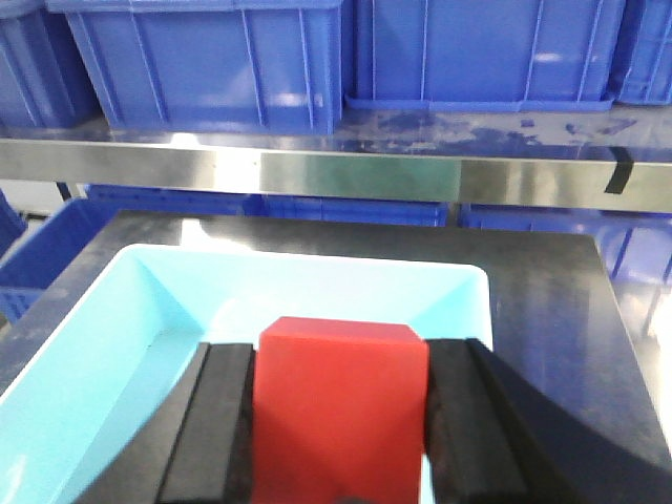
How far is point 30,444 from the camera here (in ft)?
1.176

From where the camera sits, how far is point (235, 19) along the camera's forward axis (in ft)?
1.949

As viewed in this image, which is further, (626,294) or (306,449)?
(626,294)

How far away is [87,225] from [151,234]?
660 mm

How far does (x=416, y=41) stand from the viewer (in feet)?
2.216

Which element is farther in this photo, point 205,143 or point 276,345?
point 205,143

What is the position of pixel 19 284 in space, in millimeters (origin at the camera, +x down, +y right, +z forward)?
(98, -628, 1044)

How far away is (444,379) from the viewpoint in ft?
0.313

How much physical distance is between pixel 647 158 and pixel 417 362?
1.798 feet

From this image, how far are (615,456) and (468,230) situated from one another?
0.569 metres

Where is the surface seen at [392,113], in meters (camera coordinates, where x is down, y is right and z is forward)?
(-0.164, 0.078, 0.703)

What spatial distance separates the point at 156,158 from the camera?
63.6 centimetres

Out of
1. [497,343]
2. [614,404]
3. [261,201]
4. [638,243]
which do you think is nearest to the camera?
[614,404]

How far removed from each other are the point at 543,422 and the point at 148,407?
0.423 meters

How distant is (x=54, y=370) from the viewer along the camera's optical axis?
14.96 inches

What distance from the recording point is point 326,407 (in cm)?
10.2

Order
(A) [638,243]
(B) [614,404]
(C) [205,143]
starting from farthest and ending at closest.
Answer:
1. (A) [638,243]
2. (C) [205,143]
3. (B) [614,404]

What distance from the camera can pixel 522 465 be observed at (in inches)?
2.91

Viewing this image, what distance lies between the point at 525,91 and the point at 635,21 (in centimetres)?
14.6

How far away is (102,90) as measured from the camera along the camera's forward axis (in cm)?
67.6

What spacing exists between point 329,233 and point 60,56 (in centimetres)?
42.6

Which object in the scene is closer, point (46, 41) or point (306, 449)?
point (306, 449)

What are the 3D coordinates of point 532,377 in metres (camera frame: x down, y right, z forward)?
(0.123, 0.170, 0.449)
